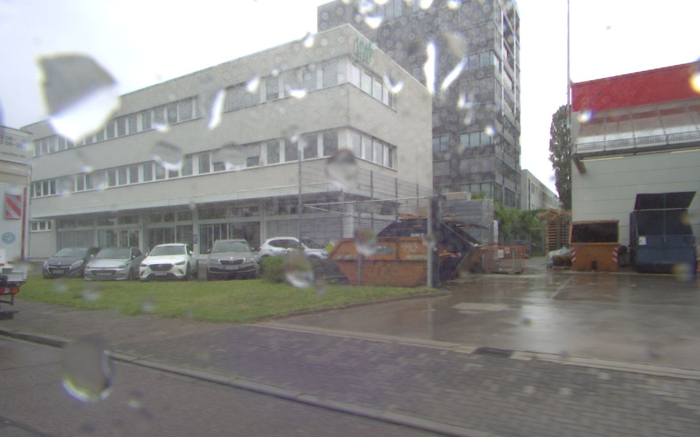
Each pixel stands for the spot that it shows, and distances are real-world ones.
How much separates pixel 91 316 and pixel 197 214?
20412 millimetres

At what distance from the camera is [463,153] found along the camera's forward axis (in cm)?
6097

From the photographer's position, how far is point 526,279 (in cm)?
1585

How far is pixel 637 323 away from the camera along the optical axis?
7.46 m

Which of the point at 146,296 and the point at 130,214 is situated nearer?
the point at 146,296

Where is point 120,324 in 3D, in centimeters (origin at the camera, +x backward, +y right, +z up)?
(-851, -457, -204)

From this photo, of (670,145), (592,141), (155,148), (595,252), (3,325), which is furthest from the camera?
(155,148)

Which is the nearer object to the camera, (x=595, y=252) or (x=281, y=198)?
(x=595, y=252)

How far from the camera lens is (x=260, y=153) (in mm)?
26700

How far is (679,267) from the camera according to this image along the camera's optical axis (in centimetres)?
1670

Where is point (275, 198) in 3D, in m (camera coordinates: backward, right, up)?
(-23.44, -3.97, 1.02)

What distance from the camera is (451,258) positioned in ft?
48.8

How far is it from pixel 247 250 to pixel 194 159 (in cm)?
1372

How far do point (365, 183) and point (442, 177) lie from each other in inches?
1563

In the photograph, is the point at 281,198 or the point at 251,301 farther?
the point at 281,198

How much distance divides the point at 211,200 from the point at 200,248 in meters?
4.95

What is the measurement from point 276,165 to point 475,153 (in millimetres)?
40515

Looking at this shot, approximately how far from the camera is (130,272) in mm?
17939

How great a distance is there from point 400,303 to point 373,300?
635 millimetres

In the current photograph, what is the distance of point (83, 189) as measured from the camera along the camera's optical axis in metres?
40.4

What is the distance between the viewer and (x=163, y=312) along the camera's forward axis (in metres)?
9.37

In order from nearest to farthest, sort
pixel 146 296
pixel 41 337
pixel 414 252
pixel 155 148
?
pixel 41 337 → pixel 146 296 → pixel 414 252 → pixel 155 148

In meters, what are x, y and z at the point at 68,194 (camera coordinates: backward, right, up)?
(-37.37, -24.38, 1.95)
